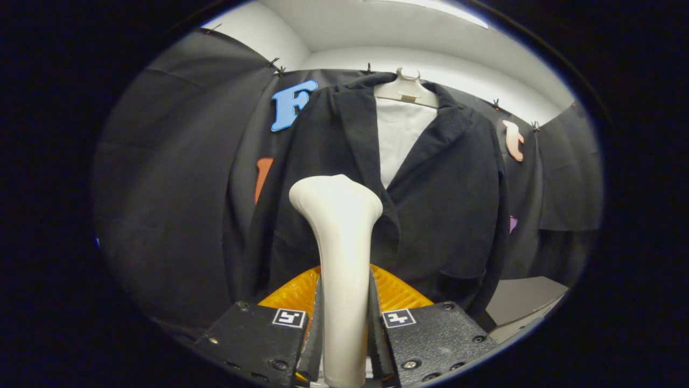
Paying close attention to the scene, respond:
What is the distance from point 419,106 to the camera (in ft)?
0.83

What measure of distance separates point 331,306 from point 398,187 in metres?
0.19

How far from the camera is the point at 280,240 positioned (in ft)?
0.79

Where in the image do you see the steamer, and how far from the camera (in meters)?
(340,258), 0.112 meters

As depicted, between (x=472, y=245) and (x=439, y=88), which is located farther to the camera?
(x=439, y=88)

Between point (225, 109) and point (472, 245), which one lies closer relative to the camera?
point (472, 245)

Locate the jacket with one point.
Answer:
(447, 205)

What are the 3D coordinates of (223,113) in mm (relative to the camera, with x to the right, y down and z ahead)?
(-549, -415, 513)

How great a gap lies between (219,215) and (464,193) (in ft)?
2.67

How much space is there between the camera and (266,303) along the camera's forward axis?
0.07 meters

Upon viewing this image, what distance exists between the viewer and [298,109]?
72.1 cm

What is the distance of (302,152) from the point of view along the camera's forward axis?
0.873 feet

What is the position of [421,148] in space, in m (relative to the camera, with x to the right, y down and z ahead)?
(0.101, -0.078, 0.220)

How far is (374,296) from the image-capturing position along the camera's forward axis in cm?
8.9

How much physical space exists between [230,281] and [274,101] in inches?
44.56

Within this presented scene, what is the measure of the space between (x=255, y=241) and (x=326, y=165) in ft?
0.60

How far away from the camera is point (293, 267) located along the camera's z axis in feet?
0.76

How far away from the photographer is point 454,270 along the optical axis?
19.2 cm
